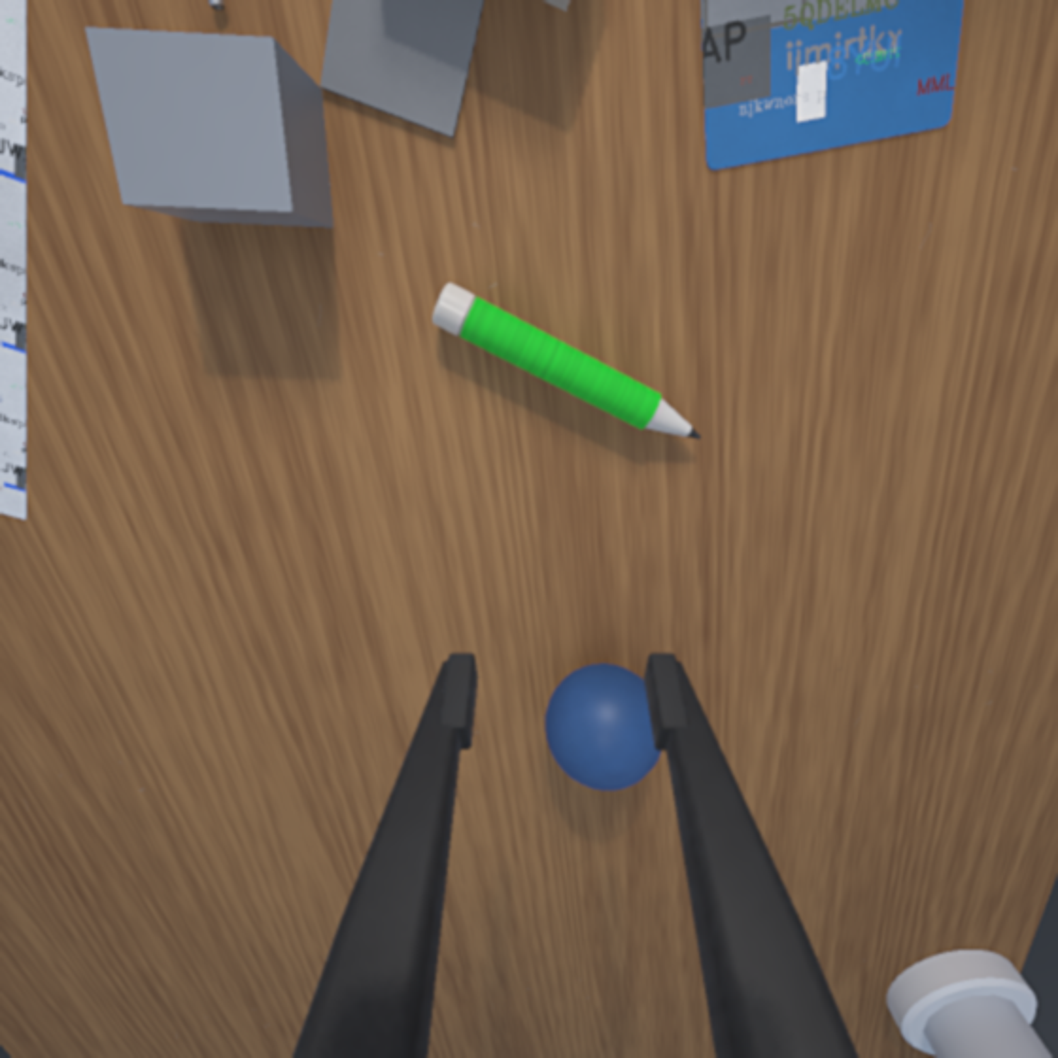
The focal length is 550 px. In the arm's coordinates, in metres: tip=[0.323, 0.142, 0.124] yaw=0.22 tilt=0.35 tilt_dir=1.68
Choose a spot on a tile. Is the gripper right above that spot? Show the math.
Tile: pixel (403, 57)
Going straight down, the gripper lands at: (542, 496)
Error right in the image ≈ -0.045 m
Error up in the image ≈ 0.158 m
Image right, in the arm's axes = (cos(yaw), sin(yaw)) = (cos(0.22), sin(0.22)) = (0.976, 0.218)
Image up, in the arm's axes = (-sin(yaw), cos(yaw)) = (-0.218, 0.976)
Move = error right × image right + error up × image up = -0.045 × (0.976, 0.218) + 0.158 × (-0.218, 0.976) = (-0.078, 0.144) m
New position = tip + move = (0.323, 0.142) + (-0.078, 0.144) = (0.245, 0.286) m
Length of the move = √((-0.078)² + 0.144²) = 0.164 m
Lined up (within 0.02 m)? 0.164 ≥ 0.02, so no
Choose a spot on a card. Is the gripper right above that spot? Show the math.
Card: pixel (822, 74)
Going straight down, the gripper lands at: (542, 496)
Error right in the image ≈ 0.098 m
Error up in the image ≈ 0.151 m
Image right, in the arm's axes = (cos(yaw), sin(yaw)) = (cos(0.22), sin(0.22)) = (0.976, 0.218)
Image up, in the arm's axes = (-sin(yaw), cos(yaw)) = (-0.218, 0.976)
Move = error right × image right + error up × image up = 0.098 × (0.976, 0.218) + 0.151 × (-0.218, 0.976) = (0.063, 0.169) m
New position = tip + move = (0.323, 0.142) + (0.063, 0.169) = (0.386, 0.311) m
Length of the move = √(0.063² + 0.169²) = 0.180 m
Lined up (within 0.02 m)? 0.180 ≥ 0.02, so no
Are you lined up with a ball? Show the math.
Ball: pixel (601, 728)
Going straight down, the gripper lands at: (542, 496)
Error right in the image ≈ 0.022 m
Error up in the image ≈ -0.088 m
Image right, in the arm's axes = (cos(yaw), sin(yaw)) = (cos(0.22), sin(0.22)) = (0.976, 0.218)
Image up, in the arm's axes = (-sin(yaw), cos(yaw)) = (-0.218, 0.976)
Move = error right × image right + error up × image up = 0.022 × (0.976, 0.218) + (-0.088) × (-0.218, 0.976) = (0.041, -0.081) m
New position = tip + move = (0.323, 0.142) + (0.041, -0.081) = (0.364, 0.061) m
Length of the move = √(0.041² + (-0.081)²) = 0.091 m
Lined up (within 0.02 m)? 0.091 ≥ 0.02, so no
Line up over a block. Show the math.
Block: pixel (214, 127)
Going straight down, the gripper lands at: (542, 496)
Error right in the image ≈ -0.095 m
Error up in the image ≈ 0.130 m
Image right, in the arm's axes = (cos(yaw), sin(yaw)) = (cos(0.22), sin(0.22)) = (0.976, 0.218)
Image up, in the arm's axes = (-sin(yaw), cos(yaw)) = (-0.218, 0.976)
Move = error right × image right + error up × image up = -0.095 × (0.976, 0.218) + 0.130 × (-0.218, 0.976) = (-0.121, 0.106) m
New position = tip + move = (0.323, 0.142) + (-0.121, 0.106) = (0.202, 0.248) m
Length of the move = √((-0.121)² + 0.106²) = 0.161 m
Lined up already (within 0.02 m)? 0.161 ≥ 0.02, so no
